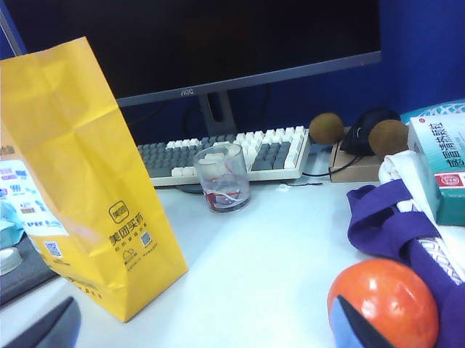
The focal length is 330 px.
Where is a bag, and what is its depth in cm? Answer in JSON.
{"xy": [76, 184], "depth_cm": 31.0}
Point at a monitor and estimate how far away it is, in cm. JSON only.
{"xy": [162, 50], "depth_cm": 55.5}
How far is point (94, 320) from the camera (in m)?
0.379
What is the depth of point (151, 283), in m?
0.376
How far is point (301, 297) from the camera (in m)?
0.343
